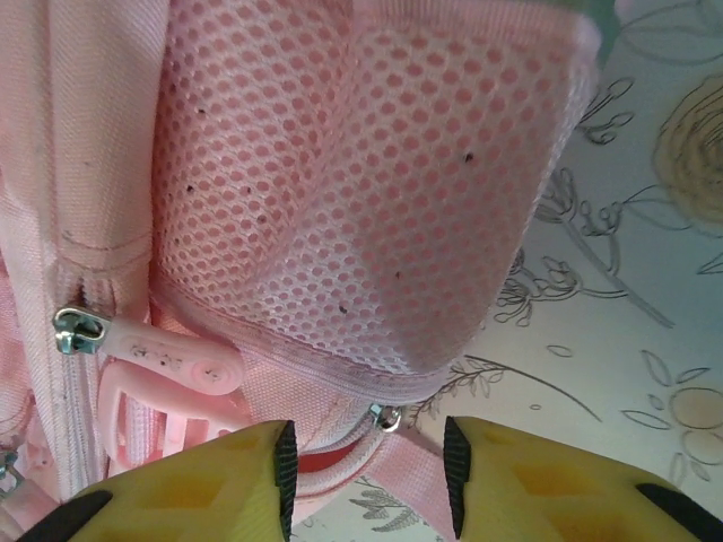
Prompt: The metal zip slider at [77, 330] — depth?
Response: 0.093 metres

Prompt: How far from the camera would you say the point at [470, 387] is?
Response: 0.147 metres

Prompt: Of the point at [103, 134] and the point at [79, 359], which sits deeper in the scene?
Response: The point at [79, 359]

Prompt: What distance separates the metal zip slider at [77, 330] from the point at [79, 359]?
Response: 0.015 metres

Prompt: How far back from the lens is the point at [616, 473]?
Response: 0.066 metres

